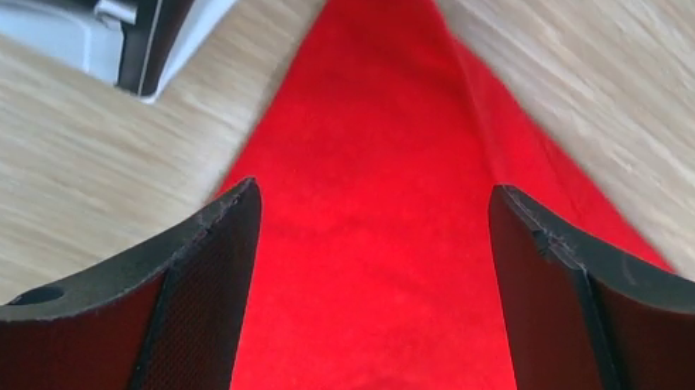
How far sideways must you move the gripper to be aligned with the red cloth at <372, 361>? Answer in a sentence.
The lateral shift required before the jaws line up with the red cloth at <372, 361> is 0.5 centimeters to the left.

